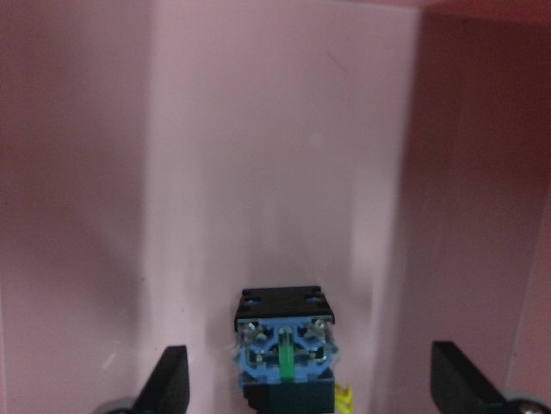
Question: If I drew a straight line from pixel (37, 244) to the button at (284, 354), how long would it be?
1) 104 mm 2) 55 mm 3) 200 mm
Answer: 1

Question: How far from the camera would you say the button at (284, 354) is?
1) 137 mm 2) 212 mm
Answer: 1

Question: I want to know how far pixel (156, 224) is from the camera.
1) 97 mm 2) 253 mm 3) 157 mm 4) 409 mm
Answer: 3

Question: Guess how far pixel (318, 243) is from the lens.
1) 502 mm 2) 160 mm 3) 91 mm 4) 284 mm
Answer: 2

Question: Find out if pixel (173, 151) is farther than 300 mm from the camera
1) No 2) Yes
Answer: 1

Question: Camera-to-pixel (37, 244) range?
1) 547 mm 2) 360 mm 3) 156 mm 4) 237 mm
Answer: 3

